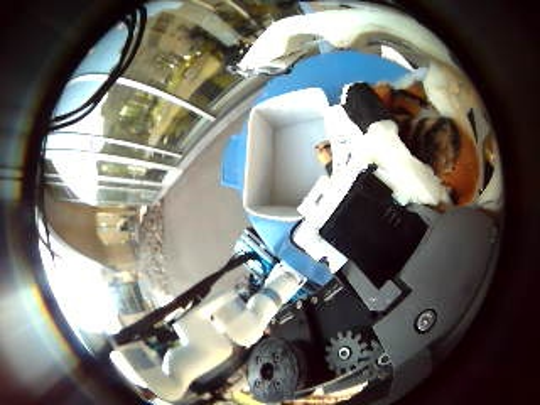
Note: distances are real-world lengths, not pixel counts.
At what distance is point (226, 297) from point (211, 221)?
1751 millimetres

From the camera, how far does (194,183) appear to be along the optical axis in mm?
2188

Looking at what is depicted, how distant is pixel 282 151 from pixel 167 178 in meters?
3.15

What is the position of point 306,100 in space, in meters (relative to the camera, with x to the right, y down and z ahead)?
(0.110, -0.291, 0.312)

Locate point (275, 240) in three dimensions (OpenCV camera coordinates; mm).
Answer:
(27, 162, 487)

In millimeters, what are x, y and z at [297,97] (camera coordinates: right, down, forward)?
(83, -296, 305)

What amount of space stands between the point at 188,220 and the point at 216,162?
1.33 metres

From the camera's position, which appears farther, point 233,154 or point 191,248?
point 191,248

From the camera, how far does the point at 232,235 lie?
5.437ft

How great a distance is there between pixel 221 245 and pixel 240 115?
1.93 meters

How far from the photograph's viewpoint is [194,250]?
214.1cm

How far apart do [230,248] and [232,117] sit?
1877 mm

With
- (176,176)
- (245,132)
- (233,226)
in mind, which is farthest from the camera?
(176,176)

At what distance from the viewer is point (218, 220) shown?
1.80 m

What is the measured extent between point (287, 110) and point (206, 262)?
7.850ft

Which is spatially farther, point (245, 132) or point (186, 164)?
point (186, 164)

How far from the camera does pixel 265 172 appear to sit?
1.441 ft

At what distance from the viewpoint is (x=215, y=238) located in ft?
6.00

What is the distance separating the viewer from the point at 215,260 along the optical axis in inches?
71.99

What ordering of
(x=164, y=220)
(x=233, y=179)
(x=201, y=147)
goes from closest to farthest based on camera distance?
1. (x=233, y=179)
2. (x=201, y=147)
3. (x=164, y=220)

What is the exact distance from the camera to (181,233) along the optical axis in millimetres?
2448

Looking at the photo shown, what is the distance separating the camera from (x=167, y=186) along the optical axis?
2.81 metres

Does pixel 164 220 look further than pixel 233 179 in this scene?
Yes
